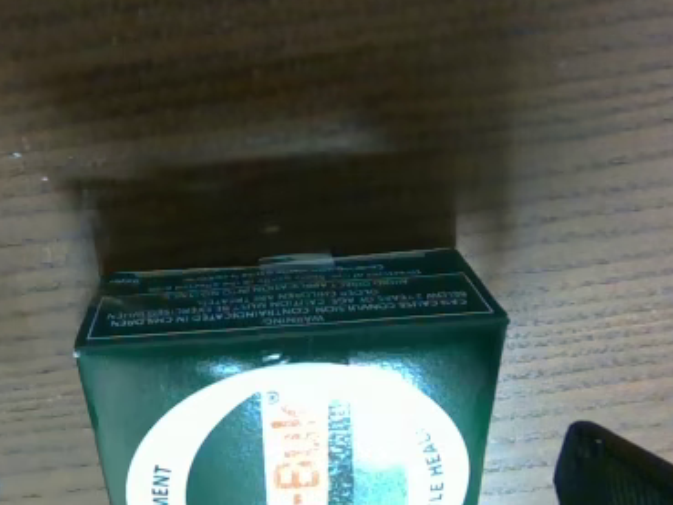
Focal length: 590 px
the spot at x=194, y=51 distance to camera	8.4 centimetres.
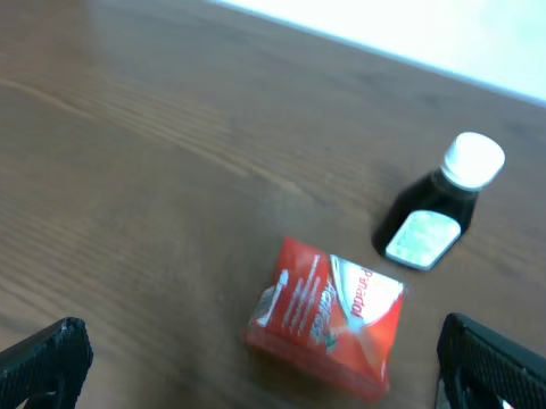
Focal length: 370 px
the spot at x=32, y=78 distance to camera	37.1 centimetres.
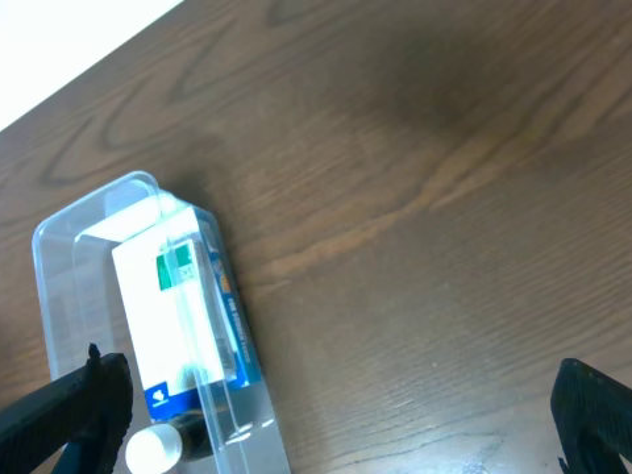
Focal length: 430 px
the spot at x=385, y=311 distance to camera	35.5 centimetres.
